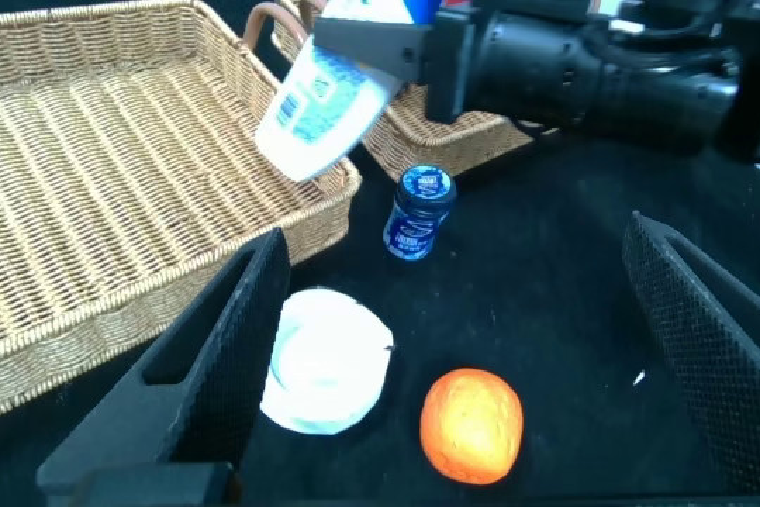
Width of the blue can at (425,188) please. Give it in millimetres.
43 millimetres wide.

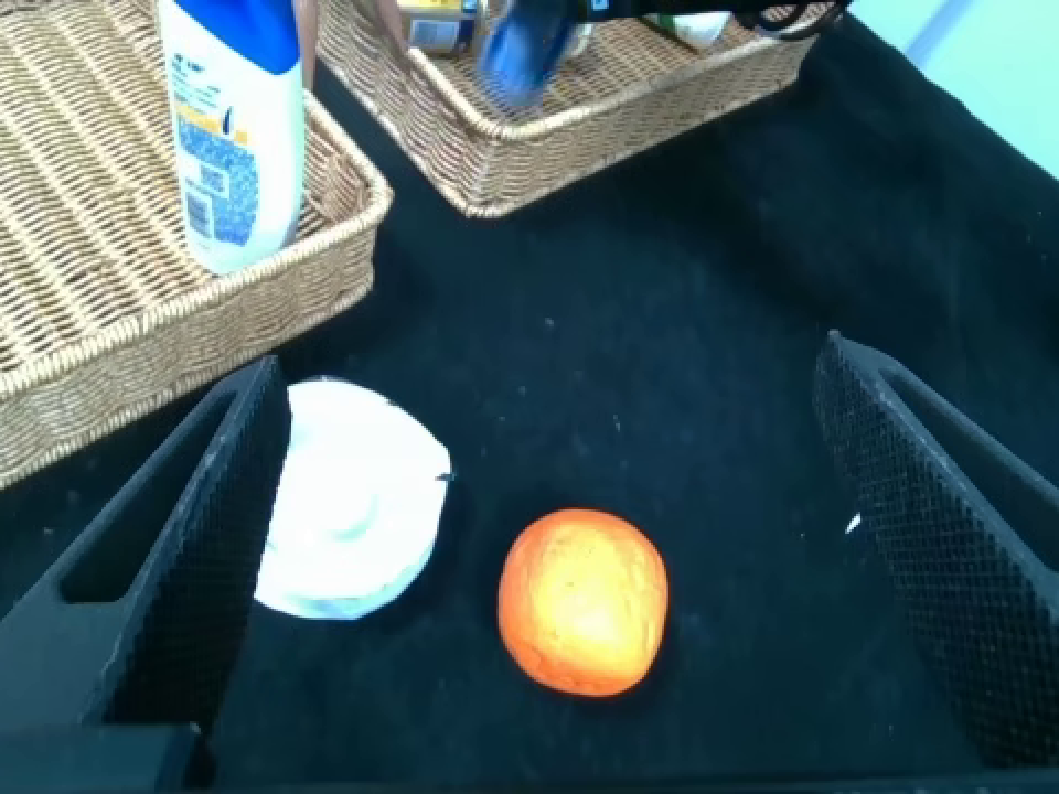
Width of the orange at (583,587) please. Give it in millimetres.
67 millimetres wide.

